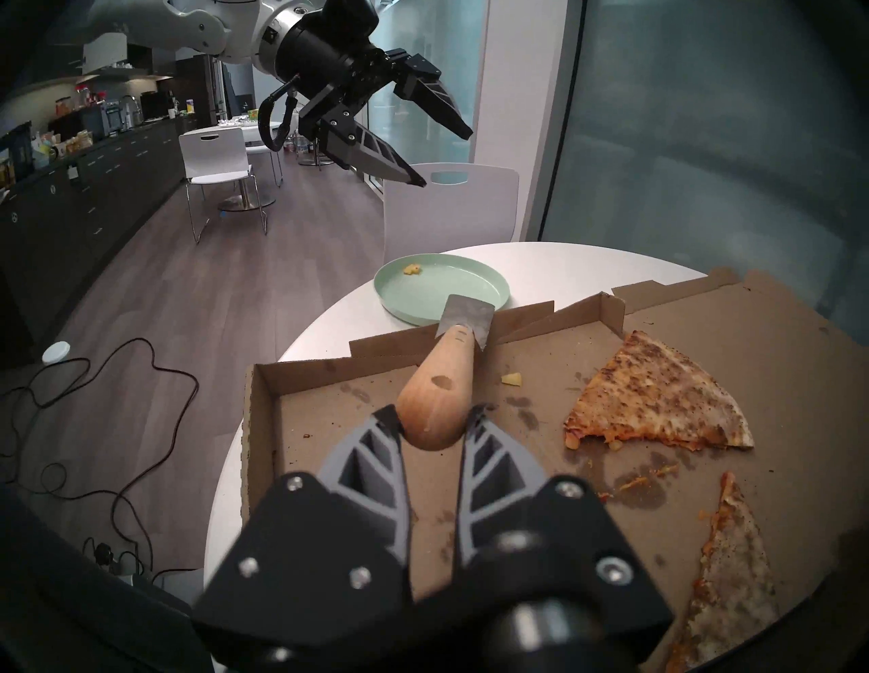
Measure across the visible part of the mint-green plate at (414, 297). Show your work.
Physical size ≈ 17.8 cm
Edges: (380, 298), (498, 273)
Size in pixels = √((498 − 380)² + (298 − 273)²) = 121 px
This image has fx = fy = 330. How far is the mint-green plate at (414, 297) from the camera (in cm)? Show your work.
Depth = focal length × physical size / size in pixels = 330 × 17.8 / 121 = 48.5 cm
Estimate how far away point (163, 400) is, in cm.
119.0
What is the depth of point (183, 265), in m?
2.112
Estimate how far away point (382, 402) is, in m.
0.298
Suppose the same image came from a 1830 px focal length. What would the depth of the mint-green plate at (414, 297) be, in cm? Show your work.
Depth = focal length × physical size / size in pixels = 1830 × 17.8 / 121 = 269.2 cm
